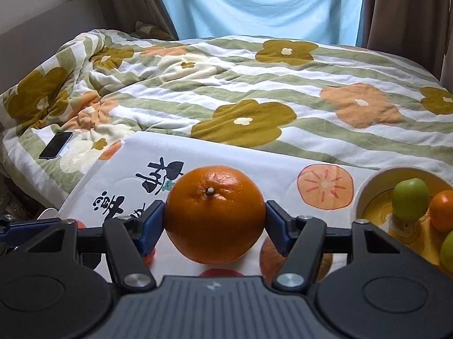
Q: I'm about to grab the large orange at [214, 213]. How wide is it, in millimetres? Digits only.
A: 51
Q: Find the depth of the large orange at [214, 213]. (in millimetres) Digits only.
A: 117
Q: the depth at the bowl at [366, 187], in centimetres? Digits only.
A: 27.0
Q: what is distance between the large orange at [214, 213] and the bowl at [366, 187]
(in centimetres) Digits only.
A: 24.0
